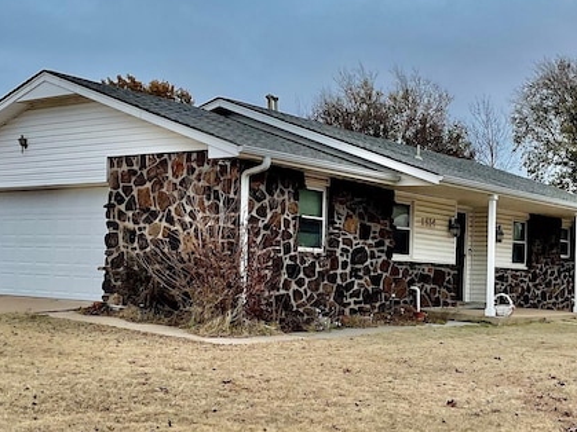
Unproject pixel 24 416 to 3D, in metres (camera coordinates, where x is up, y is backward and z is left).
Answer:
(-1.40, -4.80, 1.84)

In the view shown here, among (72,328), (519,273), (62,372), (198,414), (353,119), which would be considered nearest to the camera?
(198,414)

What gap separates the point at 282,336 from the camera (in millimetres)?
9523

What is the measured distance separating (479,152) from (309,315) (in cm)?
2857

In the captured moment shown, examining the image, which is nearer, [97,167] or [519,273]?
[97,167]

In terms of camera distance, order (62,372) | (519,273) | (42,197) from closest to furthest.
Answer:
(62,372)
(42,197)
(519,273)

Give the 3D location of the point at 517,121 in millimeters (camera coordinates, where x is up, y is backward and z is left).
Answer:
(5007, -35304, -12112)

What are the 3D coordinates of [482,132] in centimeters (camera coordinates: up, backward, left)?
(467, -3740, -1087)

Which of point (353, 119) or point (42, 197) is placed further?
point (353, 119)

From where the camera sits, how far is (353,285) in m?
12.1

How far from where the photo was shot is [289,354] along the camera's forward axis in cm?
787

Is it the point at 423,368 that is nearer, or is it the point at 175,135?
the point at 423,368

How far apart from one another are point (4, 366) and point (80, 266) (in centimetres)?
632

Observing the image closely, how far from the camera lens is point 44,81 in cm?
1222

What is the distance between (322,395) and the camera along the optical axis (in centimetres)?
571

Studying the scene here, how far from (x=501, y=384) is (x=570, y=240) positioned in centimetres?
1326

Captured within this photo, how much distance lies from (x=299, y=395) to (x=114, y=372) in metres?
1.86

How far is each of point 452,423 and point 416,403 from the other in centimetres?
61

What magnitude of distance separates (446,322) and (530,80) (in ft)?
83.6

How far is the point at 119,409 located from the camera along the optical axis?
201 inches

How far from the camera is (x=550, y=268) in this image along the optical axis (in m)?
17.5

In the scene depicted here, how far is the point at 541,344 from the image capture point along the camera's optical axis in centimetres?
970

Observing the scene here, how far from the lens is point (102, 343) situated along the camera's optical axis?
8120 mm
